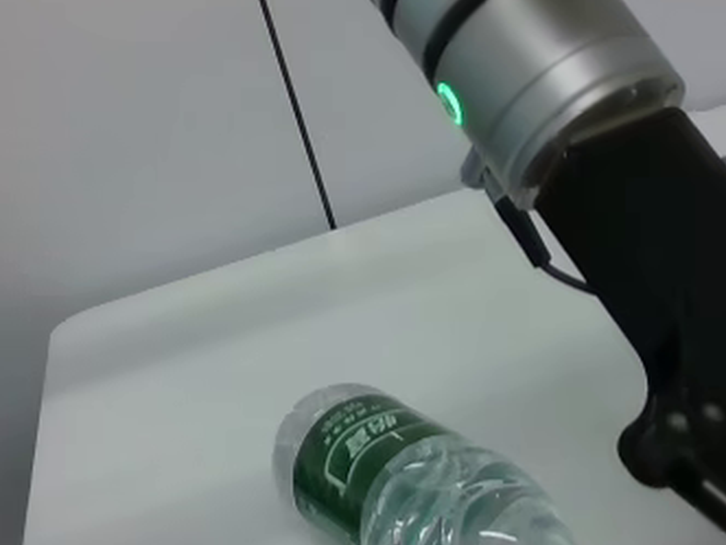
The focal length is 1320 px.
Q: I need to know if point (578, 329) is closer than 160 centimeters to the camera. (yes/no)
A: yes
Q: distance from camera to point (643, 281)? In cm, please. Digits only.
A: 33.7
Q: From the camera's point of view, is point (239, 408) or point (661, 515) farther away?
A: point (239, 408)
Q: In terms of depth, which comes first from the camera: point (390, 539) or point (344, 246)?
A: point (390, 539)
Q: If I'm looking through this camera, how far away is point (14, 106)? In cm, please. Digits only.
A: 83.3
